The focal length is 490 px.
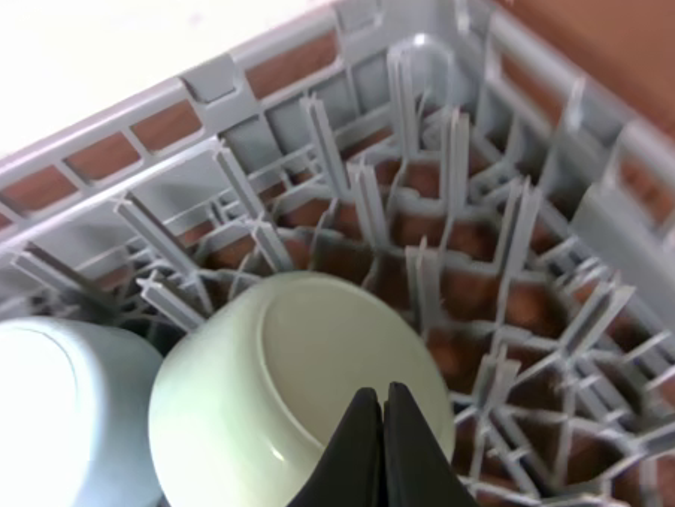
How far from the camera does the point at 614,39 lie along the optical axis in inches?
14.02

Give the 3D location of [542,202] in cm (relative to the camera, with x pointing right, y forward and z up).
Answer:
(12.4, 28.4, 3.1)

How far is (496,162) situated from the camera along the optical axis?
1.007ft

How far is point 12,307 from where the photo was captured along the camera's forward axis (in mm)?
316

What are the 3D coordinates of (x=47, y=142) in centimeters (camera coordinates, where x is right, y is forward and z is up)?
(-15.0, 26.1, 5.8)

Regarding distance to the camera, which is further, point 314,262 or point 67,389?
point 314,262

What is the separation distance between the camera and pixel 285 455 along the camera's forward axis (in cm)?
14.5

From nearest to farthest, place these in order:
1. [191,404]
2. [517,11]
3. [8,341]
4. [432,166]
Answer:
[191,404], [8,341], [432,166], [517,11]

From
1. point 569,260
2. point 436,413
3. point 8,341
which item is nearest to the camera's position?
point 436,413

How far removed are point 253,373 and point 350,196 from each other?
0.596ft

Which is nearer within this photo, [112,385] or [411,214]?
[112,385]

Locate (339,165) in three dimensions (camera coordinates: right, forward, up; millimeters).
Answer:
(2, 306, 56)

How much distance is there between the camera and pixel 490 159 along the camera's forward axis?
310 millimetres

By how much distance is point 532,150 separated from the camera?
277 mm

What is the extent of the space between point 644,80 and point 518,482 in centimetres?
29.3

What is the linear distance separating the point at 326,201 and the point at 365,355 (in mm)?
160

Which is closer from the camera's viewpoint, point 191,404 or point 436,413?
point 191,404

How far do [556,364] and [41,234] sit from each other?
0.288 metres

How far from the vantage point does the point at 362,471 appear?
0.205 feet

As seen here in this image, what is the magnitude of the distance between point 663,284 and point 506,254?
76 millimetres

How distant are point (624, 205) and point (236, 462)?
0.207m

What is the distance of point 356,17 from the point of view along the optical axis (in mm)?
282

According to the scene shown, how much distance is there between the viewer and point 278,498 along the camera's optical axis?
0.465 feet
